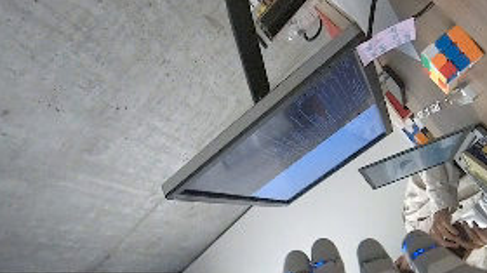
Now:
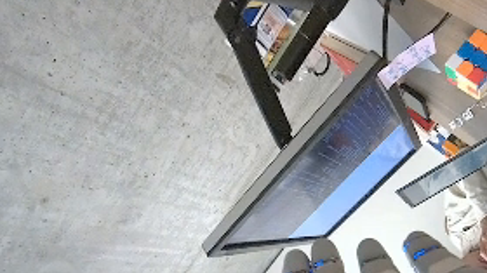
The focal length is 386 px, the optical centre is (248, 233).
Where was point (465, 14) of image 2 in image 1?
[446, 7]
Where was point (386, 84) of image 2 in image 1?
[364, 59]
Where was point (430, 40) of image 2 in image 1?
[411, 25]
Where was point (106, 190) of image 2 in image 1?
[74, 115]
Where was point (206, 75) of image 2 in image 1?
[193, 14]
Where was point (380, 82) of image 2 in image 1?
[358, 56]
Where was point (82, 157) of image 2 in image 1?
[51, 74]
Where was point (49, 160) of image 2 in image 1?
[14, 70]
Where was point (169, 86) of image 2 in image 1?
[154, 16]
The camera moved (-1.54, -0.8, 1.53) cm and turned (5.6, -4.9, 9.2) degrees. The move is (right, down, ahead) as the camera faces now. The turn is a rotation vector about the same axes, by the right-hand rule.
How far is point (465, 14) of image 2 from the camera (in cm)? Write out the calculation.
In image 1: (446, 7)
Lens distortion: small, but non-square pixels can throw off triangulation
Depth ≈ 42.6 cm
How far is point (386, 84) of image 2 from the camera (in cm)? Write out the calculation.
In image 1: (364, 59)
Lens distortion: small, but non-square pixels can throw off triangulation
Depth ≈ 55.2 cm
